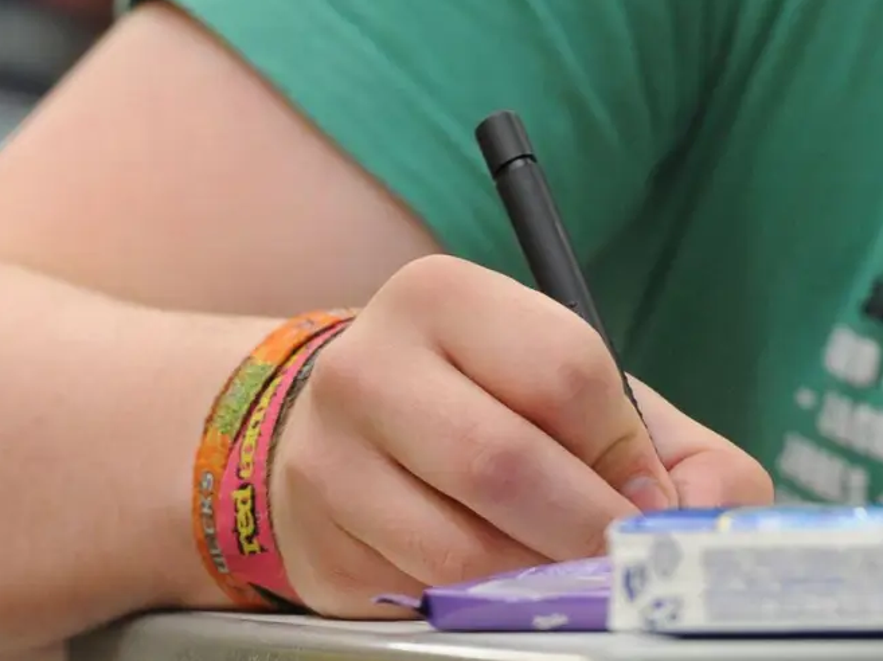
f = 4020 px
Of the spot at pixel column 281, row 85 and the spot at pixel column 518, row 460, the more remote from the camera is the spot at pixel column 281, row 85.
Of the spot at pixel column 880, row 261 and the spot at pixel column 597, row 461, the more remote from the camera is the spot at pixel column 880, row 261.
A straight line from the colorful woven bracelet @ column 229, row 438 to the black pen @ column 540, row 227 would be 0.103 meters long.
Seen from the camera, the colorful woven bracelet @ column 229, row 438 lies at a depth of 1.062 meters.
